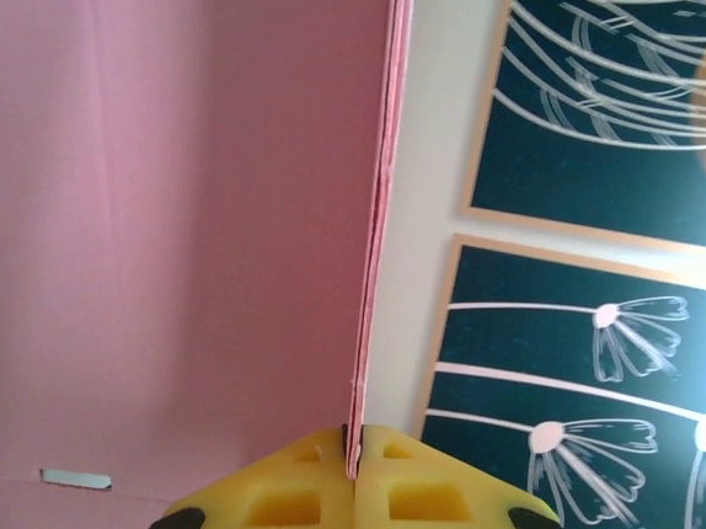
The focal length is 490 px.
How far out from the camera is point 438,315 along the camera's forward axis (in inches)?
22.18

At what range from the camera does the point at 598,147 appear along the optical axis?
1.724ft

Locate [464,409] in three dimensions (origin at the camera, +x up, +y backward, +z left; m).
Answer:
(-0.167, -0.559, -0.129)

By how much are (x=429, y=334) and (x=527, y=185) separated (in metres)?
0.20

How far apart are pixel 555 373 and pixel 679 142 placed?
273 mm

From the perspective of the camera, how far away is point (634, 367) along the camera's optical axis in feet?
1.70

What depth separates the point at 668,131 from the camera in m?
0.51

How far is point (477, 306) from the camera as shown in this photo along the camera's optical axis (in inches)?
21.82

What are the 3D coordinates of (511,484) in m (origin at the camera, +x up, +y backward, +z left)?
(-0.251, -0.549, -0.181)

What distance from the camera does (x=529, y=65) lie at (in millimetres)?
540

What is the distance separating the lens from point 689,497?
1.666 ft

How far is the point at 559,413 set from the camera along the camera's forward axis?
537 mm

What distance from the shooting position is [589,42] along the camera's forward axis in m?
0.53

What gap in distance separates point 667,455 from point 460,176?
1.221ft

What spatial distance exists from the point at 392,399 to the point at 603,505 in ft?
0.84

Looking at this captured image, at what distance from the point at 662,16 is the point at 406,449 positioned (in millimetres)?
604

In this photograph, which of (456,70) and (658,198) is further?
(456,70)

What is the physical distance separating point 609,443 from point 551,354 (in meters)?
0.11

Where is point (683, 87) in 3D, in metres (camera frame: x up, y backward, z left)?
(0.181, -0.507, -0.339)
